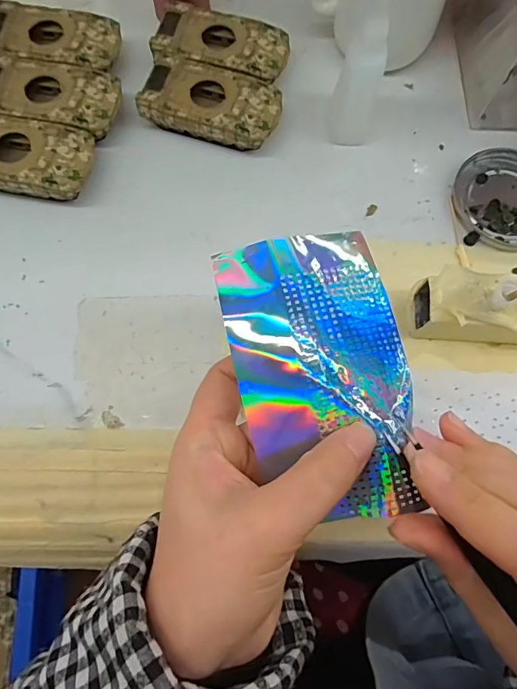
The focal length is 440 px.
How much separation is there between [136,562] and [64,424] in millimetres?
122

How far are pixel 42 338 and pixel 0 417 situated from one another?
0.053m

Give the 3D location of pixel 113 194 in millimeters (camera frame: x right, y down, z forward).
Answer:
(-102, -105, 310)

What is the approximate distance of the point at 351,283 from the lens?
19.6cm

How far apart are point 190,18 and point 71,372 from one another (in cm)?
27.4

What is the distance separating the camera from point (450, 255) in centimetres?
30.5

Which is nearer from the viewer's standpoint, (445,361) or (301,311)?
(301,311)

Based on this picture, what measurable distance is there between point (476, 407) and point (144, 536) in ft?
0.689

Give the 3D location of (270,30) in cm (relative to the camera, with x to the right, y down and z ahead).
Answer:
(0.9, -23.6, 33.2)

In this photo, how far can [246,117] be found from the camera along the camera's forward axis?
0.307 meters

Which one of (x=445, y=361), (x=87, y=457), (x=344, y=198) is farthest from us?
(x=344, y=198)

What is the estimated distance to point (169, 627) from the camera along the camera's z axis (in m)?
0.154

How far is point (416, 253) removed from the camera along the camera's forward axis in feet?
1.002

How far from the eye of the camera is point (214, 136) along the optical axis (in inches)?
12.26

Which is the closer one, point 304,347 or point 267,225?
point 304,347

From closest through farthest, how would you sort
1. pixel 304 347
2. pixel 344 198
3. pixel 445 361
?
pixel 304 347 < pixel 445 361 < pixel 344 198

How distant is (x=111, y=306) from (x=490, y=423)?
0.253 metres

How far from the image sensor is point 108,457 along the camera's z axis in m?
0.258

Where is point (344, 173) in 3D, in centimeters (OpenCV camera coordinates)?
(6.3, -12.5, 32.1)

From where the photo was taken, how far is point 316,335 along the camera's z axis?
18.5 cm

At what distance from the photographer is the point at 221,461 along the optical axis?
0.583ft

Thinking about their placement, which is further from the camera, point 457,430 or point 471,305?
point 471,305

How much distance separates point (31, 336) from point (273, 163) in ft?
0.673
